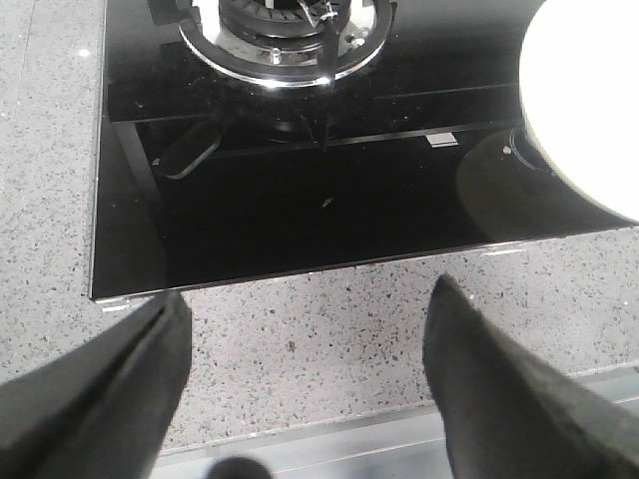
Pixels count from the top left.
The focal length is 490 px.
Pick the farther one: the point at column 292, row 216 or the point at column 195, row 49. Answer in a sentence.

Between the point at column 195, row 49 and the point at column 292, row 216, the one that lies farther from the camera is the point at column 195, row 49.

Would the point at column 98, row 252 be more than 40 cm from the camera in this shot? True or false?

false

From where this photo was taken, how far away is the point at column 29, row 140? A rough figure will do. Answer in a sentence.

Relative to the camera, the point at column 29, row 140 sits at a depth of 34 cm.

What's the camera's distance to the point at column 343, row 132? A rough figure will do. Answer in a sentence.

The distance between the lens and the point at column 343, row 132 is 35 cm.

